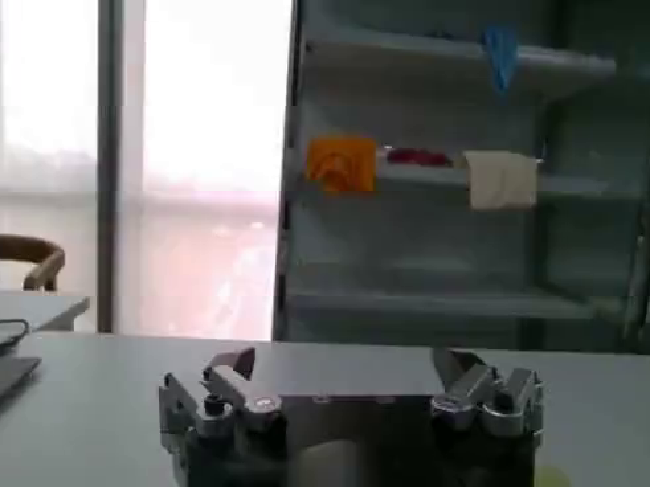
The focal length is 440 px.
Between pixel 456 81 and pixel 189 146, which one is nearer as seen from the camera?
pixel 456 81

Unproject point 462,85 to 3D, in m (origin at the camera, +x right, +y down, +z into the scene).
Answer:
(0.468, -0.538, 1.495)

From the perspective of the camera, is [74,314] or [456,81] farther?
[456,81]

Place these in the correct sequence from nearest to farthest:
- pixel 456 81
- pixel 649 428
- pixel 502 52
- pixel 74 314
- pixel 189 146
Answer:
pixel 649 428 < pixel 74 314 < pixel 502 52 < pixel 456 81 < pixel 189 146

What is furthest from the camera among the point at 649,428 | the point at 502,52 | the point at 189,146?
the point at 189,146

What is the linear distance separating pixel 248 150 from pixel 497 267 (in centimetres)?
103.9

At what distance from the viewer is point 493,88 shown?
1515 mm

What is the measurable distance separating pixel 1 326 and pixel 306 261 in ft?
3.35

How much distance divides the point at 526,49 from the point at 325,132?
0.66m

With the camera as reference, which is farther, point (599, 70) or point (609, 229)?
point (609, 229)

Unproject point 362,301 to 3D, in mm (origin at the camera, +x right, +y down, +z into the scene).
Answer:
(100, 157, 1189)

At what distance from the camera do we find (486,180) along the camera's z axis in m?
1.20

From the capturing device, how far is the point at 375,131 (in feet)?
5.09

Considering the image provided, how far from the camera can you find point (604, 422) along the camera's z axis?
0.47 metres

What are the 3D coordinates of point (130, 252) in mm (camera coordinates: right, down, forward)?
(-778, 35, 1730)

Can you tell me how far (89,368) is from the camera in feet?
1.66

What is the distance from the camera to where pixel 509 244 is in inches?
63.77

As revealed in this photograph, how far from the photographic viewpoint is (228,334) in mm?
1772

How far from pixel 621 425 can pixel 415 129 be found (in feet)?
4.10

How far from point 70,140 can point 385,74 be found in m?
1.22

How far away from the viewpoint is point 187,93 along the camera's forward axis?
165.8 cm

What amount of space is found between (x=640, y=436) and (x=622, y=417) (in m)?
0.04

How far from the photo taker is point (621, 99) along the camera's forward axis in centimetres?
154.2
